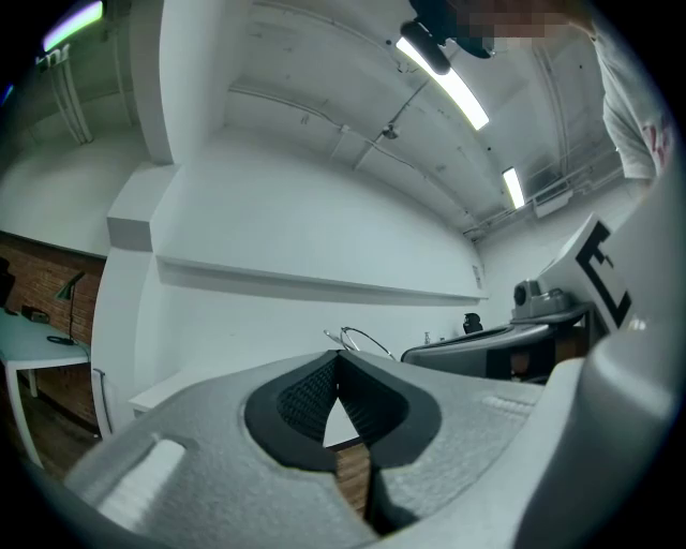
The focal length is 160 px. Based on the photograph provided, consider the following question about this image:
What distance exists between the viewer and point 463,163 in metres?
2.036

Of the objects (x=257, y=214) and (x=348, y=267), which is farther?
(x=348, y=267)

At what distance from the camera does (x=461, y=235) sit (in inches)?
135.09

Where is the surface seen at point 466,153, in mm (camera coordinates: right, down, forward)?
(1993, -1904, 1862)

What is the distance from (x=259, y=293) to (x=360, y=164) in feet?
6.516

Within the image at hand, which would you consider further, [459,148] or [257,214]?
[459,148]

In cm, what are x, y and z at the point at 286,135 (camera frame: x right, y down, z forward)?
(-66.7, -163.7, 153.7)

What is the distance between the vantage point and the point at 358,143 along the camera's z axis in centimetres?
169.8

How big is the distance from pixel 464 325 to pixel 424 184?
7.711ft

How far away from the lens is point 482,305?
323.5 centimetres

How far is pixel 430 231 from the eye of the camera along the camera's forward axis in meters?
2.505

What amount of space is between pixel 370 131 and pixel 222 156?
1707 millimetres

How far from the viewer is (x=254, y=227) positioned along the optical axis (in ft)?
3.605

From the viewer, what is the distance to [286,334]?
1.125m

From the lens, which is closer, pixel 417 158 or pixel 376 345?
pixel 376 345

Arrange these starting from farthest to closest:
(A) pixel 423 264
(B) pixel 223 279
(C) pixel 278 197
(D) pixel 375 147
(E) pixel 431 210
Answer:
(E) pixel 431 210 → (A) pixel 423 264 → (D) pixel 375 147 → (C) pixel 278 197 → (B) pixel 223 279

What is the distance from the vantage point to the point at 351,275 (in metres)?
1.386

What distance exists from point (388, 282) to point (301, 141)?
196.1cm

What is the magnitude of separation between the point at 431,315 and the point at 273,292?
1.990m

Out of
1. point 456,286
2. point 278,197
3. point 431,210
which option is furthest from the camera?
point 431,210

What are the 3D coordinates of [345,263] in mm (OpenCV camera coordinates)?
(27, -79, 1403)

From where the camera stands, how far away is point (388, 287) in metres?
1.584

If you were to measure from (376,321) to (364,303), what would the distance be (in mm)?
216
